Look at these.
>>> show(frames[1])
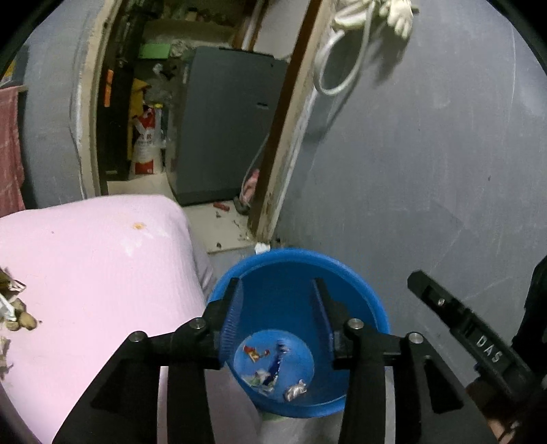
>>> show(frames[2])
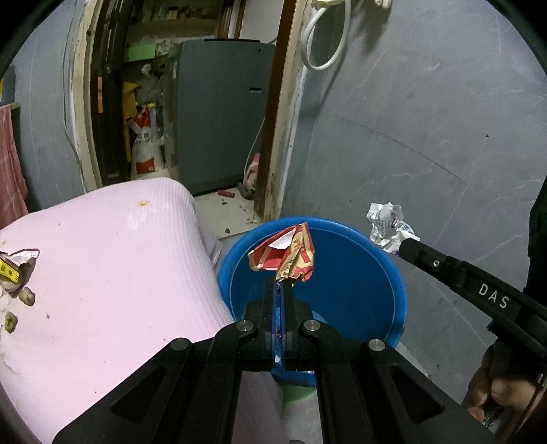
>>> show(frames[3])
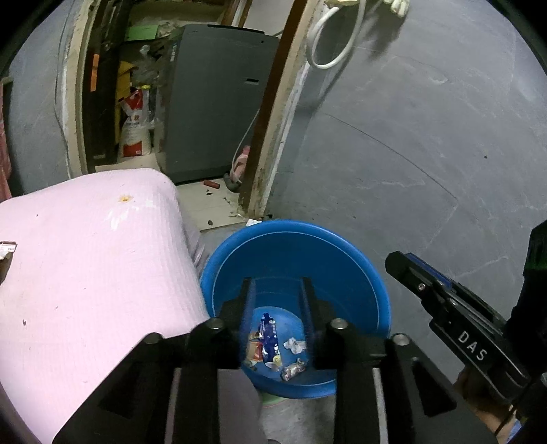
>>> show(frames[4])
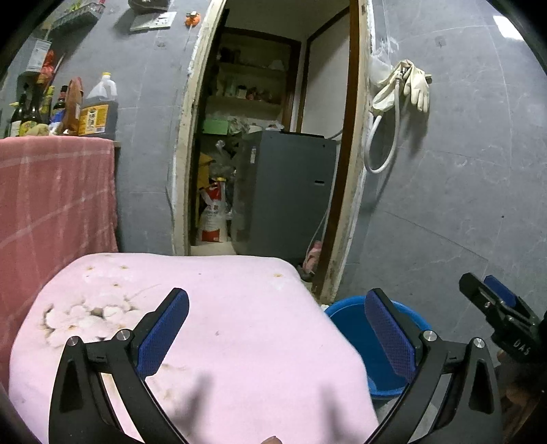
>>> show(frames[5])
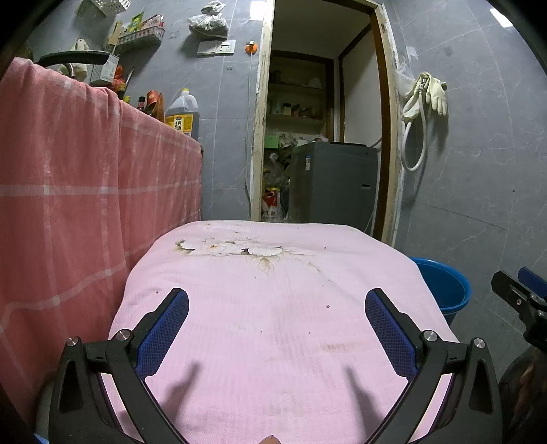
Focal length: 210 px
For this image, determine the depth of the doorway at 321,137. 2.043m.
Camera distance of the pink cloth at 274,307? 0.192m.
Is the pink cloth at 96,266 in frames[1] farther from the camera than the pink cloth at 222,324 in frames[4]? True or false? False.
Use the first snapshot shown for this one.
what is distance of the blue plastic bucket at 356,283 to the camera 0.337m.
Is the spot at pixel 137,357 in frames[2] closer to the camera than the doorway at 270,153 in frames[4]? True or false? True.
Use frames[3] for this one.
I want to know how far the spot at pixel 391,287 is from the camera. 0.584m.
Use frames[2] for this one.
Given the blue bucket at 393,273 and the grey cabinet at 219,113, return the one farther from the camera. The grey cabinet.
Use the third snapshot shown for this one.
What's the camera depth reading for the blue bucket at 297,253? 0.380m.
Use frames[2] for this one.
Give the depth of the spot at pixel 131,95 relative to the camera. 0.939m.
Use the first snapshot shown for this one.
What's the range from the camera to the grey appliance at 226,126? 0.922m.
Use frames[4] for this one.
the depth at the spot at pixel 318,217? 1.305m.
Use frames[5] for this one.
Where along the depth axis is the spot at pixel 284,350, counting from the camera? 0.143m.
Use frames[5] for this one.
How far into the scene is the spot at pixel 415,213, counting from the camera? 0.940m.
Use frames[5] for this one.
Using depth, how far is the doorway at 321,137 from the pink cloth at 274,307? 2.195m.
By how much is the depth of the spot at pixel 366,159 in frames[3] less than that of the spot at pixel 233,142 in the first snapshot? 0.411m.
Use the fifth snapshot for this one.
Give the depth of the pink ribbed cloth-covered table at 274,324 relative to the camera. 0.170m.
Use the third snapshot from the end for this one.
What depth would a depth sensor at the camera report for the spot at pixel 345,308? 0.342m.
